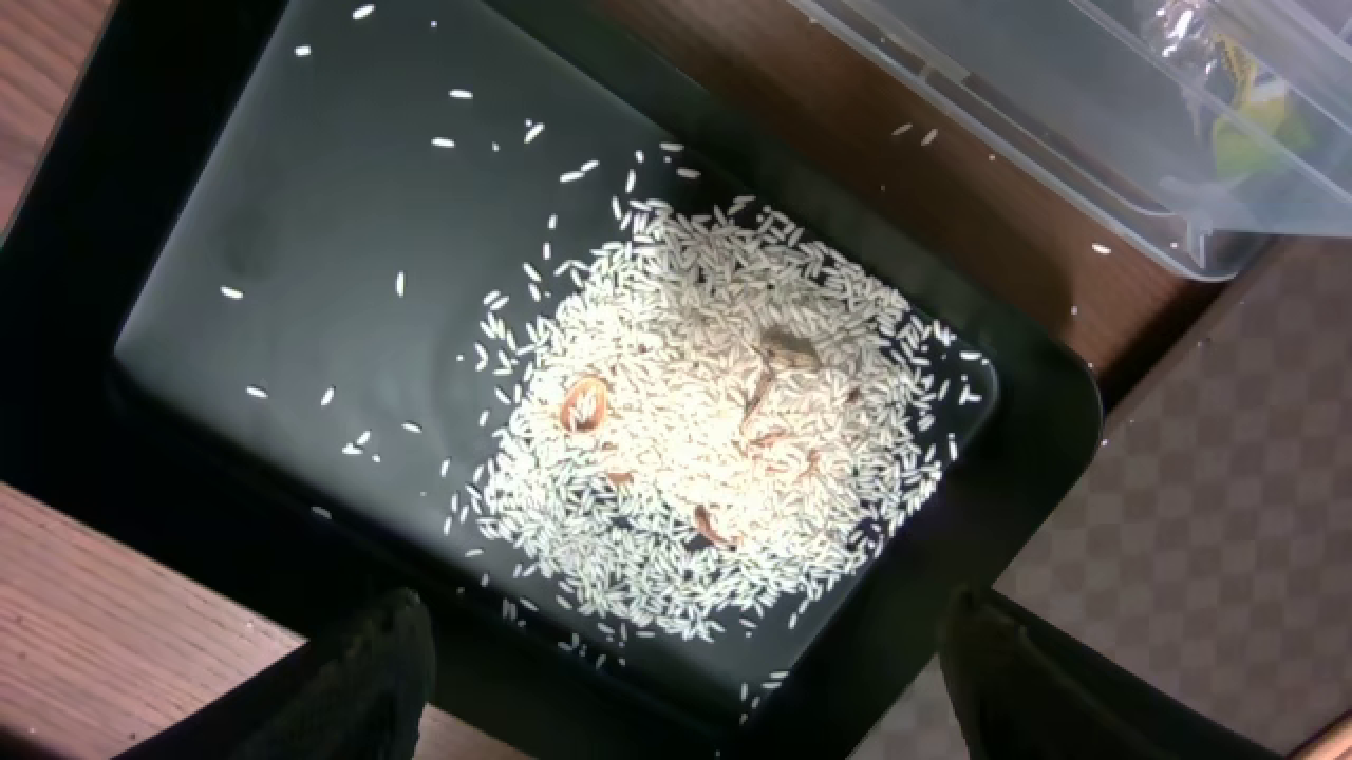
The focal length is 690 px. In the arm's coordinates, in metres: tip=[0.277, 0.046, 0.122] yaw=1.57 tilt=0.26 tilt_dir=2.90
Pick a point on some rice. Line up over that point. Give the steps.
Rice: at (719, 423)
Where the gripper would land: (653, 408)
Offset right in the image: about 0.021 m
Offset up in the image: about -0.005 m
Image right, in the arm's axes = (cos(yaw), sin(yaw)) = (cos(1.57), sin(1.57)) = (0.001, 1.000)
Image up, in the arm's axes = (-sin(yaw), cos(yaw)) = (-1.000, 0.001)
Move = offset right * image right + offset up * image up = 0.021 * (0.001, 1.000) + (-0.005) * (-1.000, 0.001) = (0.005, 0.021) m
Target = tip + move = (0.277, 0.046) + (0.005, 0.021) = (0.282, 0.067) m
Distance to move = sqrt(0.005^2 + 0.021^2) = 0.022 m
Lined up already (within 0.02 m)? 0.022 >= 0.02, so no
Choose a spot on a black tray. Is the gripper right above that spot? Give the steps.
Black tray: at (277, 233)
Where the gripper would land: (653, 408)
Offset right in the image: about -0.114 m
Offset up in the image: about 0.055 m
Image right, in the arm's axes = (cos(yaw), sin(yaw)) = (cos(1.57), sin(1.57)) = (0.001, 1.000)
Image up, in the arm's axes = (-sin(yaw), cos(yaw)) = (-1.000, 0.001)
Move = offset right * image right + offset up * image up = -0.114 * (0.001, 1.000) + 0.055 * (-1.000, 0.001) = (-0.055, -0.114) m
Target = tip + move = (0.277, 0.046) + (-0.055, -0.114) = (0.222, -0.068) m
Distance to move = sqrt((-0.055)^2 + (-0.114)^2) = 0.127 m
Lined up (within 0.02 m)? 0.127 >= 0.02, so no
